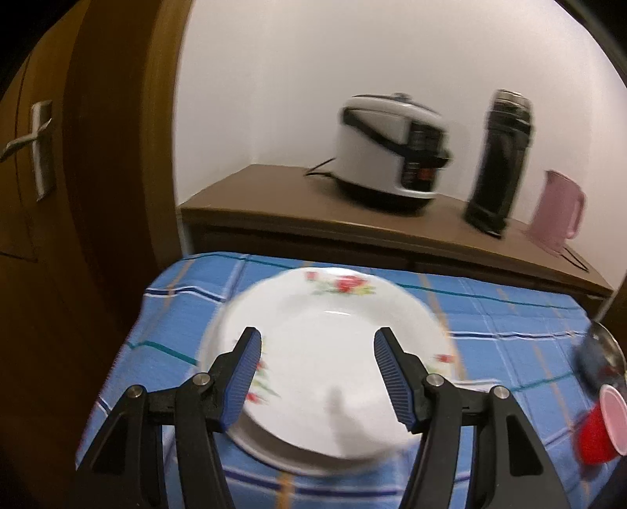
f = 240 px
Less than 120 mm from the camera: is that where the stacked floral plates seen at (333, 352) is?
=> no
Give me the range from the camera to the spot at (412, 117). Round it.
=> 12 in
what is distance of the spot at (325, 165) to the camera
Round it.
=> 26 in
